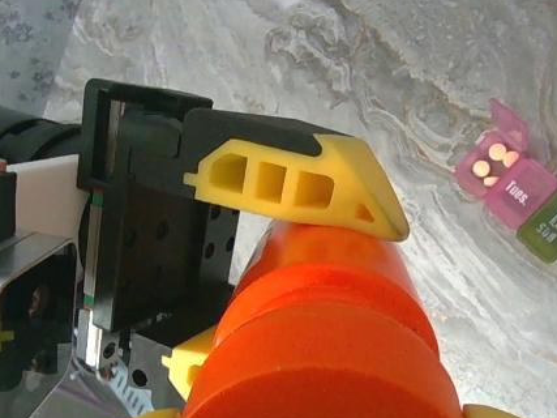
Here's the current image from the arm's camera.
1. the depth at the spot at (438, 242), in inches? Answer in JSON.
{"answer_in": 14}
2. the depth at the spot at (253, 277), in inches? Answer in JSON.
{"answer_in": 5}
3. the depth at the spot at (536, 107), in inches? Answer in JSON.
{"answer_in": 13}
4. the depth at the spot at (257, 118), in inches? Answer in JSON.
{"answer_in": 6}
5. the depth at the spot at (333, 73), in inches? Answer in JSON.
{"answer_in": 17}
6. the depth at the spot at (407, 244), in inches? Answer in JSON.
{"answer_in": 15}
